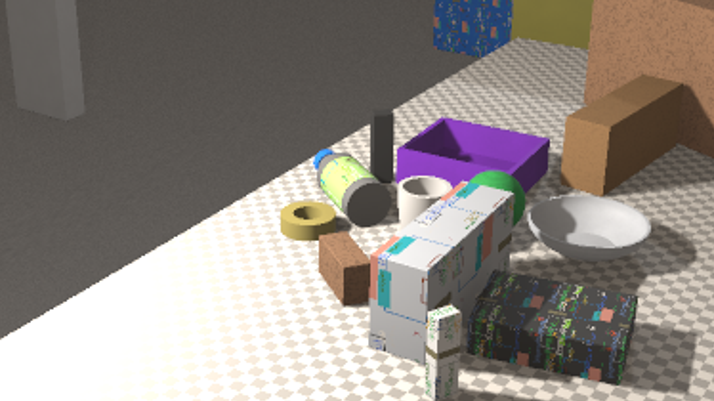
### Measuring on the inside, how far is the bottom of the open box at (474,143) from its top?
3.7 centimeters

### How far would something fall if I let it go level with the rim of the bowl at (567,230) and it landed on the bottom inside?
3.0 centimeters

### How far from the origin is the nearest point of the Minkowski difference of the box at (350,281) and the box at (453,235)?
3.6 centimeters

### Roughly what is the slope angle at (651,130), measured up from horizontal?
90 degrees

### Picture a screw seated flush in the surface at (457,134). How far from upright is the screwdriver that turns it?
90 degrees

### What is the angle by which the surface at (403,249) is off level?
0 degrees

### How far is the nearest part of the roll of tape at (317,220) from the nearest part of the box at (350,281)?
6.6 centimeters

